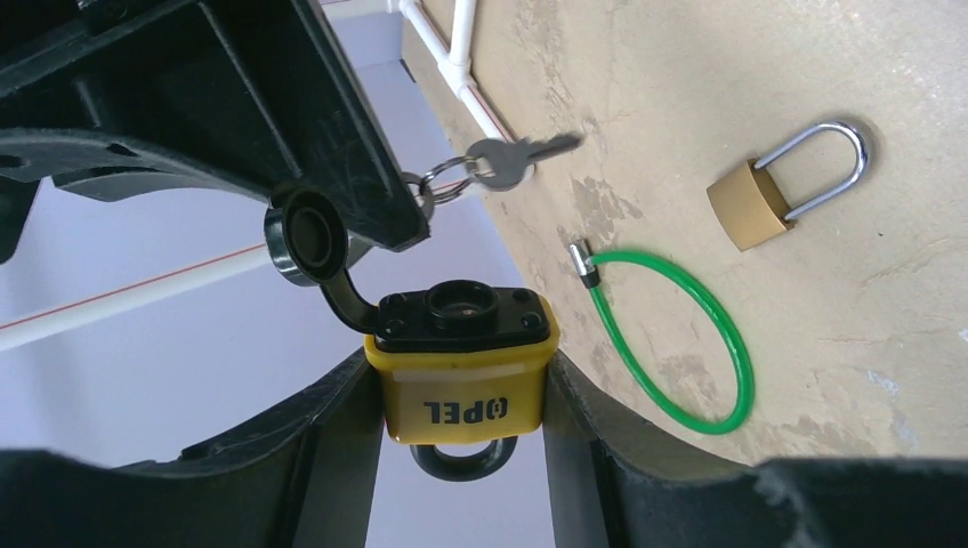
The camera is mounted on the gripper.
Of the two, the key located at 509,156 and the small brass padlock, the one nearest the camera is the key.
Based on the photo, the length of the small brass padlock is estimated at 10.7 cm.
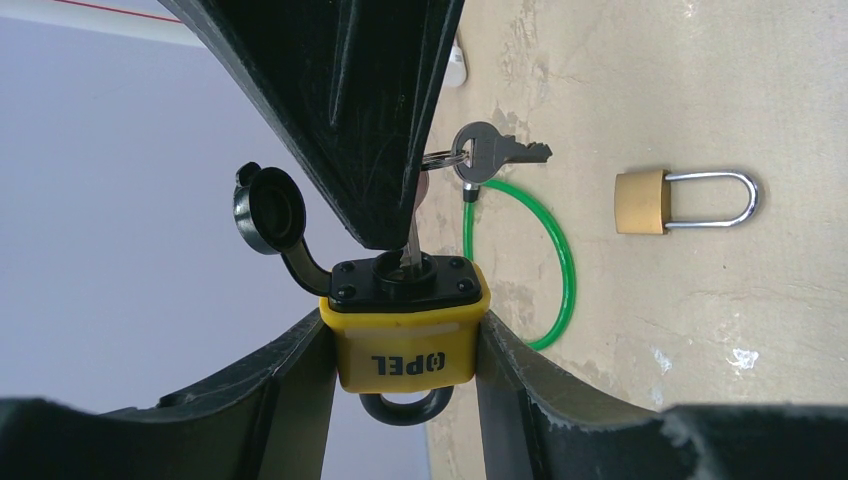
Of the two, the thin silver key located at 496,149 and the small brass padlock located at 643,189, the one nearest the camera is the thin silver key.
